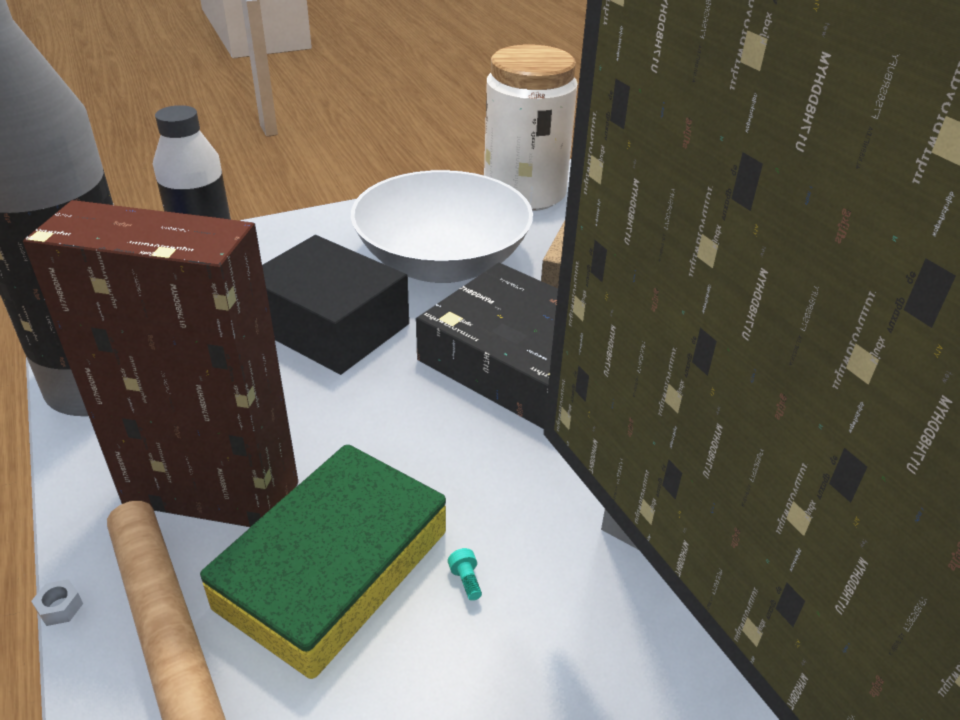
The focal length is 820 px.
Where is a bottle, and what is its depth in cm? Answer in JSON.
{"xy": [188, 166], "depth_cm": 62.2}
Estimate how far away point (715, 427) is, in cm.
27.2
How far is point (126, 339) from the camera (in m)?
0.40
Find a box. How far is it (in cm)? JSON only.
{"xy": [171, 355], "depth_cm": 39.6}
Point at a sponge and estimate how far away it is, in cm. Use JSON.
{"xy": [325, 558], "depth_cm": 41.9}
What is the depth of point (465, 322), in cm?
56.4
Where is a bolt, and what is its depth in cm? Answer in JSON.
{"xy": [464, 569], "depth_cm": 43.9}
